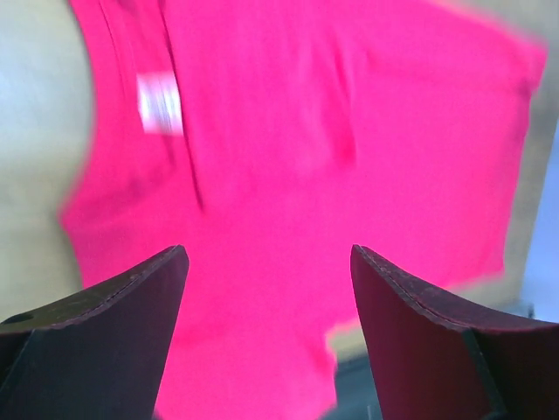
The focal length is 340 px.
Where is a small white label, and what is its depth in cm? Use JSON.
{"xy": [158, 89], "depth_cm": 23.5}
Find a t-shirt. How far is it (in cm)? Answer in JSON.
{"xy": [272, 135], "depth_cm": 29.3}
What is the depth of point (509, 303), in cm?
66.5
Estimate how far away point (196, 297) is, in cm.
28.0
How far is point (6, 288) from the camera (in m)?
0.208
